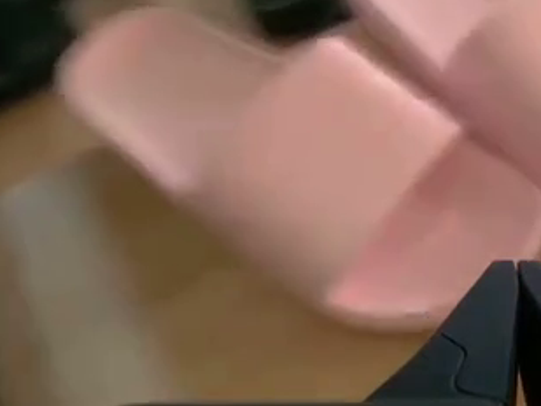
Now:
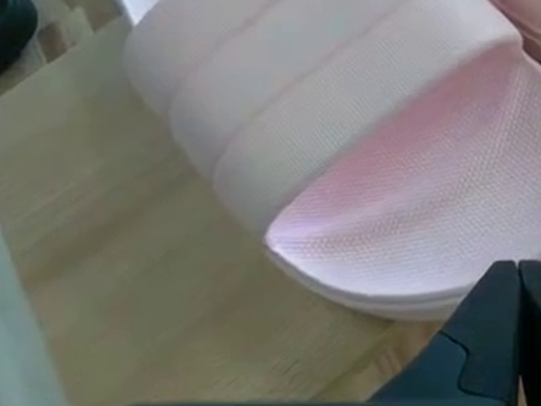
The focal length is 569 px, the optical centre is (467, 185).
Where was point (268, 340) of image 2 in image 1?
[355, 362]
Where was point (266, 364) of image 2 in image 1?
[353, 380]
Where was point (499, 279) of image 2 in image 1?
on the gripper
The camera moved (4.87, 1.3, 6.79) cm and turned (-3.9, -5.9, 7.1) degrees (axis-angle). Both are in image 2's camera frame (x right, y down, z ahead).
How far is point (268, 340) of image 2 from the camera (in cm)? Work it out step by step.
Match in image 1: (355, 362)
Lens distortion: small
With the camera's turn undone = (355, 362) rotated by (3.9, 5.9, -7.1) degrees = (436, 327)
Shift in x = 436 - 268 = 168 px
Pixels from centre = 436 - 467 = -31 px
Depth = (focal length * move right - pixels from centre * move ahead) / shift = (569 * 4.87 - (-31) * 6.79) / 168 = (2771.03 - (-210.49)) / 168 = 2981.52 / 168 = 17.7 cm
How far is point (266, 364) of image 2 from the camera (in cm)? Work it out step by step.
Match in image 1: (353, 380)
Lens distortion: small
With the camera's turn undone = (353, 380) rotated by (3.9, 5.9, -7.1) degrees = (436, 344)
Shift in x = 436 - 266 = 170 px
Pixels from centre = 436 - 467 = -31 px
Depth = (focal length * move right - pixels from centre * move ahead) / shift = (569 * 4.87 - (-31) * 6.79) / 170 = (2771.03 - (-210.49)) / 170 = 2981.52 / 170 = 17.5 cm
